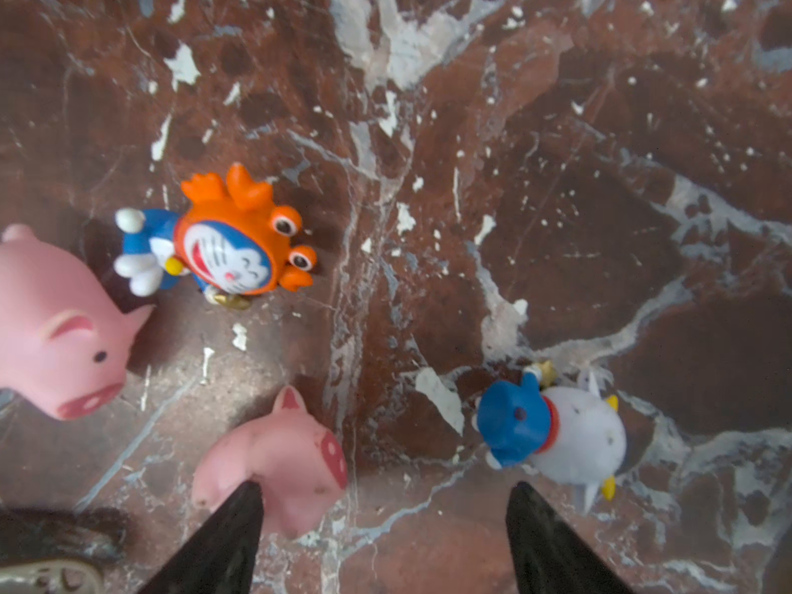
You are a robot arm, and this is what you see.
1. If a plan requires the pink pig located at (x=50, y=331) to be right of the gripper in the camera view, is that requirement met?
no
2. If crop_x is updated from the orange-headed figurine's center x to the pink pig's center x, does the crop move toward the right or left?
left
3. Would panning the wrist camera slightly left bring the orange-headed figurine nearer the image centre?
yes
